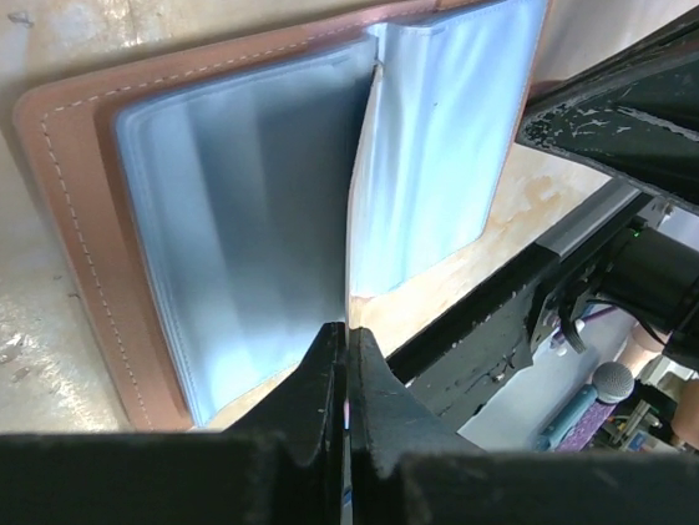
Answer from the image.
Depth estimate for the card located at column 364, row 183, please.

15.2 cm

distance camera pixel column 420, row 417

8.4 cm

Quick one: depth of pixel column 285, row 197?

13.6 cm

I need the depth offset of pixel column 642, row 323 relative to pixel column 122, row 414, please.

23.4 cm

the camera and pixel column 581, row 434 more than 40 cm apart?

yep

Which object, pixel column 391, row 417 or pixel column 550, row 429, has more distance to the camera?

pixel column 550, row 429

